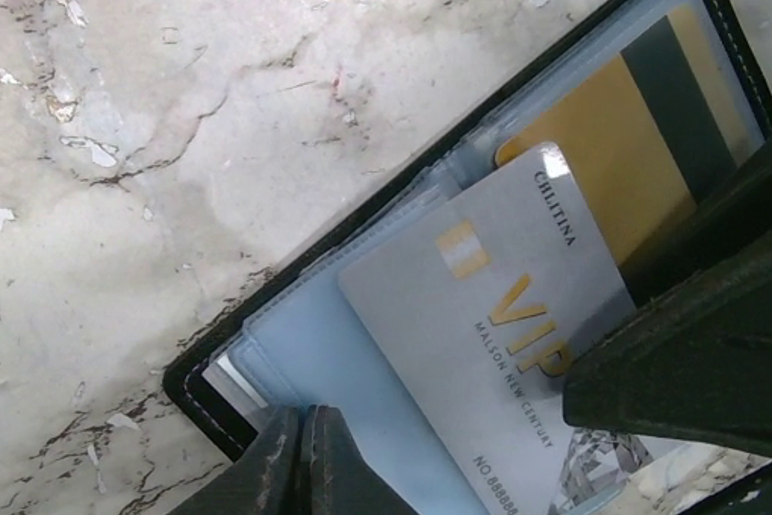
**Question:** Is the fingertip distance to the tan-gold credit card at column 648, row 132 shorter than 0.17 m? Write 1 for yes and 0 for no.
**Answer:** 1

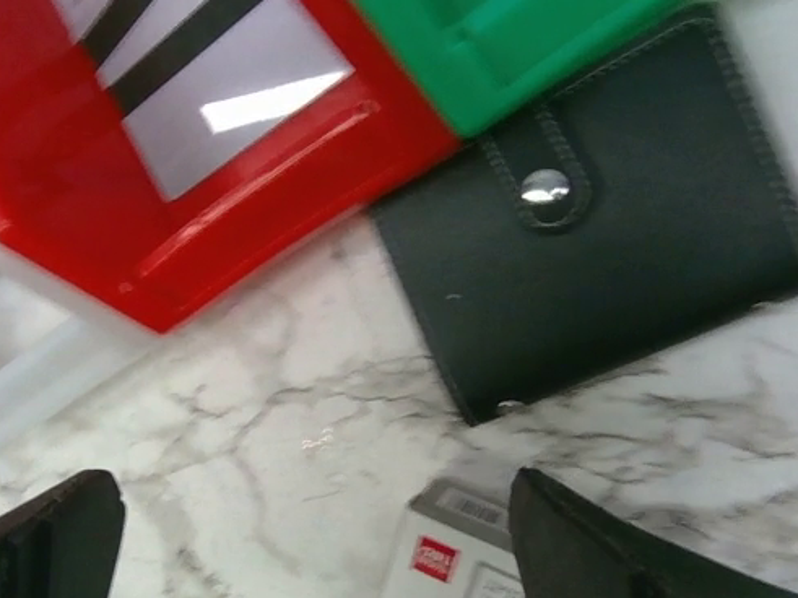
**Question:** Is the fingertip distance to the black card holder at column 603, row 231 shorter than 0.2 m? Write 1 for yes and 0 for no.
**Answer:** 1

